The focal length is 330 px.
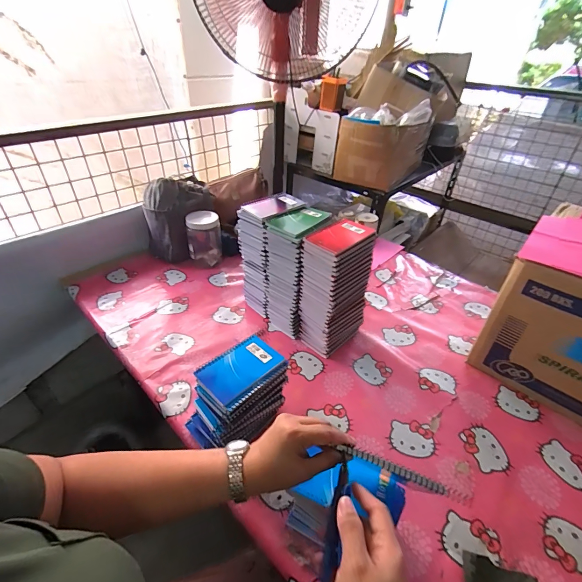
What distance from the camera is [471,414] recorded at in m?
0.659

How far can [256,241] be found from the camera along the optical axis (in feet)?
2.483

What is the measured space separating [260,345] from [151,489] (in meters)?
0.279

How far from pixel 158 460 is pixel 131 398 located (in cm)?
97.3

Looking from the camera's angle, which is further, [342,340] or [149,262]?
[149,262]

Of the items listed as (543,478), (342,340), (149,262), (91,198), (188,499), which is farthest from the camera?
(149,262)

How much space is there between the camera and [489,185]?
167.7 centimetres

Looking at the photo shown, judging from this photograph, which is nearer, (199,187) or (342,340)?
(342,340)

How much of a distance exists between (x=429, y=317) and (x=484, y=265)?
1046 millimetres

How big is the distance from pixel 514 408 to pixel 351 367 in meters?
0.334

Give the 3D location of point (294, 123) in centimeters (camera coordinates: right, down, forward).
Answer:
(1.3, -63.1, 124.2)

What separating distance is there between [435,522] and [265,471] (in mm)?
335

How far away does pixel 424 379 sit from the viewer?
0.720m

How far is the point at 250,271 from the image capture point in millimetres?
829

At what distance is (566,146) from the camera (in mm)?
1403

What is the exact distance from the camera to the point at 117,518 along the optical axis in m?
0.345

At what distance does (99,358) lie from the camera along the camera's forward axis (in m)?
1.123

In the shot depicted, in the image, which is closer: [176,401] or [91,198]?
[176,401]

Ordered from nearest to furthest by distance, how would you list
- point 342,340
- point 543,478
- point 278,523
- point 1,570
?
point 1,570 < point 278,523 < point 543,478 < point 342,340

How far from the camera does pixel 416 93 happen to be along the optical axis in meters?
1.087

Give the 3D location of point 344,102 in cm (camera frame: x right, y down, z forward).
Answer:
(20.2, -71.5, 125.4)

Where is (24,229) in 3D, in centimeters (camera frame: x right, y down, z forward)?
(-68.6, -15.8, 84.8)

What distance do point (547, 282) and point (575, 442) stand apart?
31.3cm
